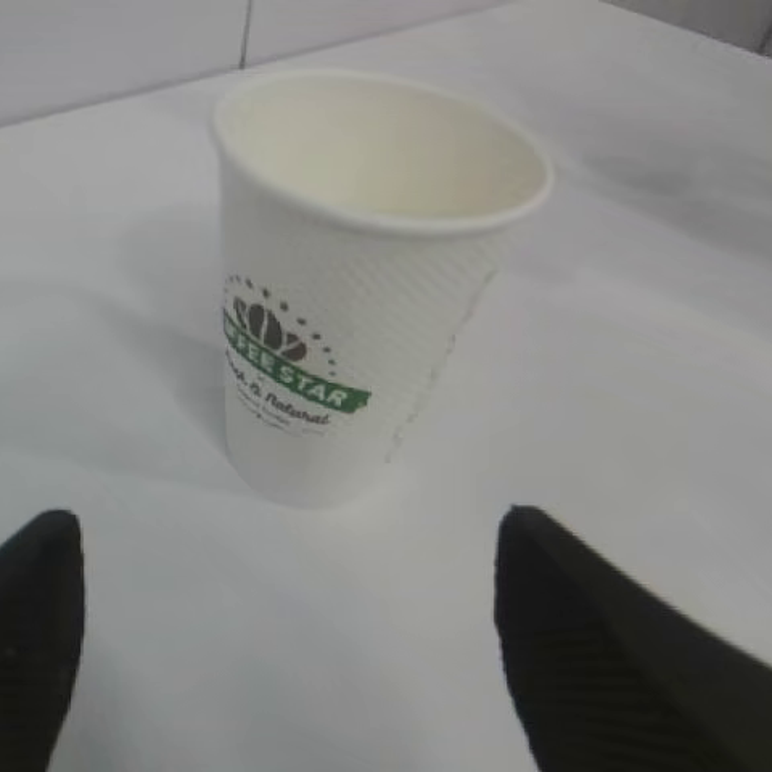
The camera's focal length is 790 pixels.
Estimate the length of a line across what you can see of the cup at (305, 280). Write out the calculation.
True size ~ 11.9 cm
Endpoints: (225, 417), (420, 85)
Apparent size = sqrt((420 - 225)**2 + (417 - 85)**2) = 385 px
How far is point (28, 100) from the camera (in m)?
0.459
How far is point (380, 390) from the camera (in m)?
0.221
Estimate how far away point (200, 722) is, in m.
0.213
